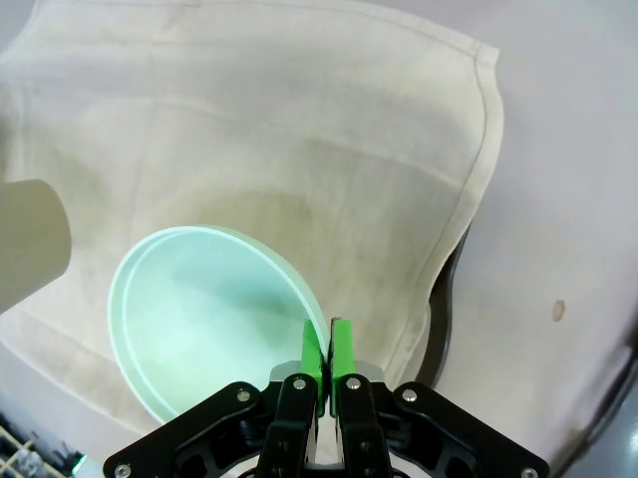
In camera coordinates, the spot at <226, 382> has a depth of 17.2 cm.
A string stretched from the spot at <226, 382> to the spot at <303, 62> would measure 18.1 cm.
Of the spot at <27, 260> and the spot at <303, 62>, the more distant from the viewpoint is the spot at <303, 62>.
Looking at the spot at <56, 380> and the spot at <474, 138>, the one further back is the spot at <56, 380>.
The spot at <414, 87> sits 18.5 cm from the camera.
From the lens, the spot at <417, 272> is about 19.2 cm away.
